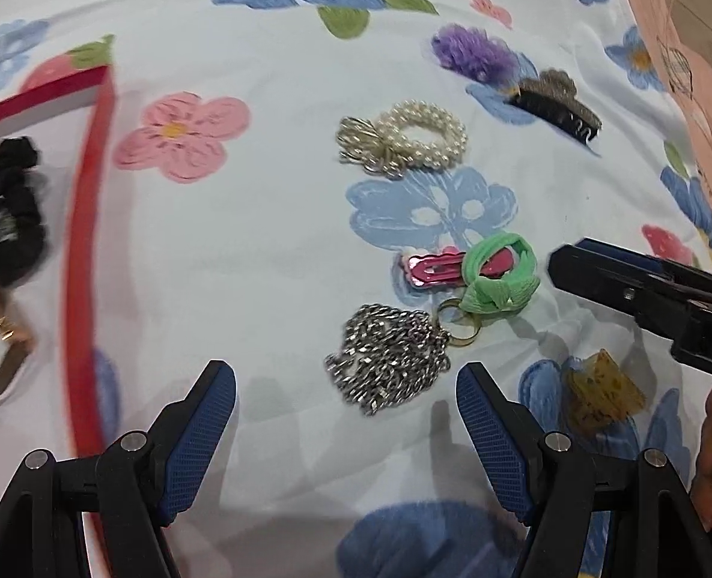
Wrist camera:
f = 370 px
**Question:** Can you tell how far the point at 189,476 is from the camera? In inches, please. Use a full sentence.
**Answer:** From the lens, the point at 189,476 is about 3.0 in away.

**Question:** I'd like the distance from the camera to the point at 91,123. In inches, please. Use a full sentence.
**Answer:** From the lens, the point at 91,123 is about 5.6 in away.

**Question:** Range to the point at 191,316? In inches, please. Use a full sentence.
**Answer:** The point at 191,316 sits 5.5 in from the camera.

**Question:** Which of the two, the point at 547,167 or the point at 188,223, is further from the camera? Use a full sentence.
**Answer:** Of the point at 547,167 and the point at 188,223, the one sitting further away is the point at 547,167.

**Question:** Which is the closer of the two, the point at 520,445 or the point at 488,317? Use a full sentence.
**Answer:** Comparing the point at 520,445 and the point at 488,317, the smaller distance from the camera belongs to the point at 520,445.

